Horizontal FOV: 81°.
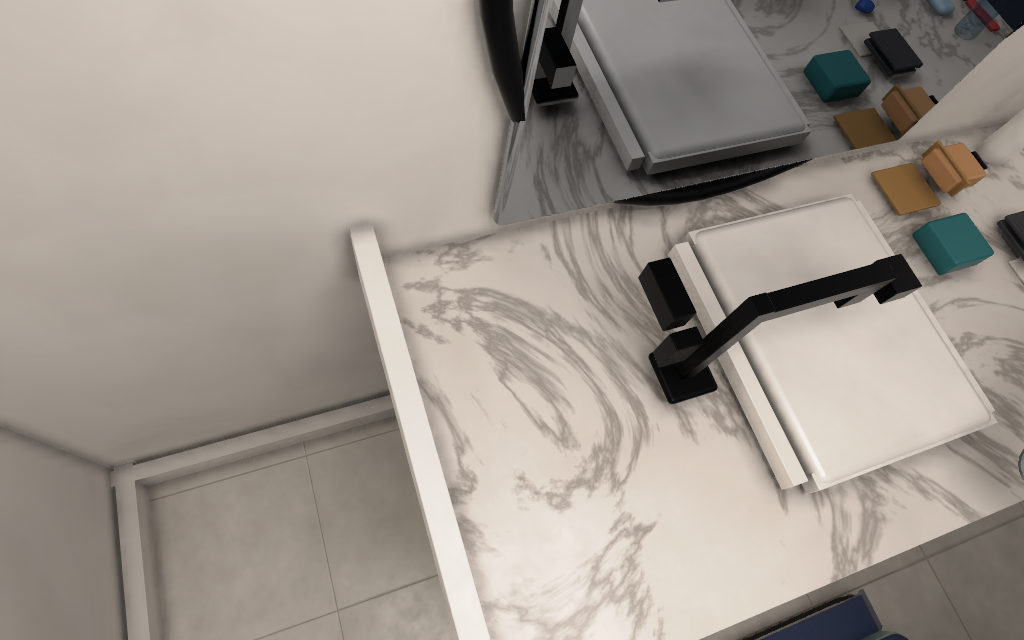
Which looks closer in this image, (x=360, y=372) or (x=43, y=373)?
(x=43, y=373)

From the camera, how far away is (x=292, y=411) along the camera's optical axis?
5.674 feet

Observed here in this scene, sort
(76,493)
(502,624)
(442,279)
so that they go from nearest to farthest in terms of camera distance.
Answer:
(502,624)
(442,279)
(76,493)

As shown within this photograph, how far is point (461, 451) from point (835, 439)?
2.095 ft

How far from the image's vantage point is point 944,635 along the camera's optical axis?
185.4 centimetres

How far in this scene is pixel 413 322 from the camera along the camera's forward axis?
1.082 m

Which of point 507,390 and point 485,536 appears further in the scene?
point 507,390

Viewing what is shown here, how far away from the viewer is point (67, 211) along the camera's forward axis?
0.773 meters

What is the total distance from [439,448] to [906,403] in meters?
0.832

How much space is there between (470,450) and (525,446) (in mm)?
94

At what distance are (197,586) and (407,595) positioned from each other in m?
0.574

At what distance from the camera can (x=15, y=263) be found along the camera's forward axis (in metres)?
0.827

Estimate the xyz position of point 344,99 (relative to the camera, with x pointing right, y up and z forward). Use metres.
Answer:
(-0.211, 0.278, 0.755)

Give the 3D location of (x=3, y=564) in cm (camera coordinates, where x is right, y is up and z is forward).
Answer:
(-97.0, -46.6, 114.1)

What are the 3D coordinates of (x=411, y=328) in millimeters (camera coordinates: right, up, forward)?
(-181, -15, 1076)

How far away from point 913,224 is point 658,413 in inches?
30.83

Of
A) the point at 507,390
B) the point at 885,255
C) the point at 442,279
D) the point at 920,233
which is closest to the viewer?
the point at 507,390

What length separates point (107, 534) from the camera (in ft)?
5.113

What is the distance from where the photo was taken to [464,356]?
3.503 feet

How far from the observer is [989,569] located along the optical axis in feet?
6.426

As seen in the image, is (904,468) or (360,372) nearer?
(904,468)

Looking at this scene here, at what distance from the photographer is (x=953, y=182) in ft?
4.265

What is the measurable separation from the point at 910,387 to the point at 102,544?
187.2cm
